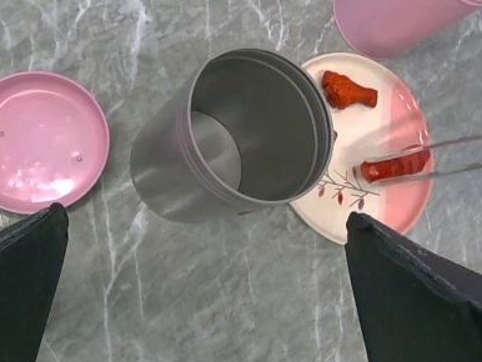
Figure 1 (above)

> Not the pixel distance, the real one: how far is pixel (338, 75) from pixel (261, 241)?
19.0 cm
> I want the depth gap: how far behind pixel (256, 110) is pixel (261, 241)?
7.8 cm
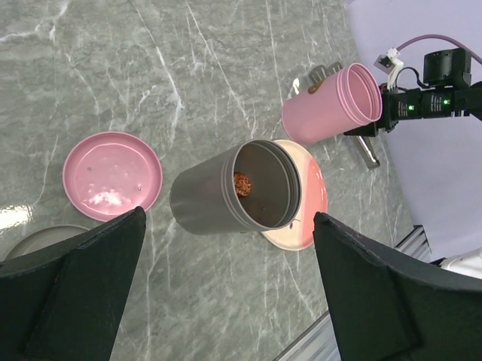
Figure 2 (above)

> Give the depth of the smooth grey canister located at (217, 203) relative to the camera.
32.7 cm
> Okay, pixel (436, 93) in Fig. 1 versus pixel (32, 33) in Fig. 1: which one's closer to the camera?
pixel (32, 33) in Fig. 1
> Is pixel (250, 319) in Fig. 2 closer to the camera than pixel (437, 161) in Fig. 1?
yes
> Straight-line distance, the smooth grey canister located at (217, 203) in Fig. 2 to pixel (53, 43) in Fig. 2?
29.2 cm
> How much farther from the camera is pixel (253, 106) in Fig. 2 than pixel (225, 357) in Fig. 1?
11.7 cm
